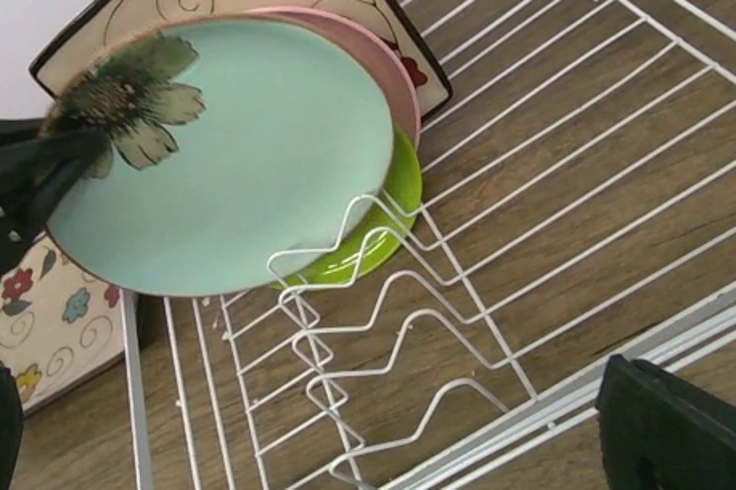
Does the round mint-green plate at column 237, row 172 span less than 0.12 m in width? Answer: no
Someone wants to drag the small lime-green plate at column 404, row 177 to the round mint-green plate at column 237, row 172. Do they drag it right or left in the picture? Answer: left
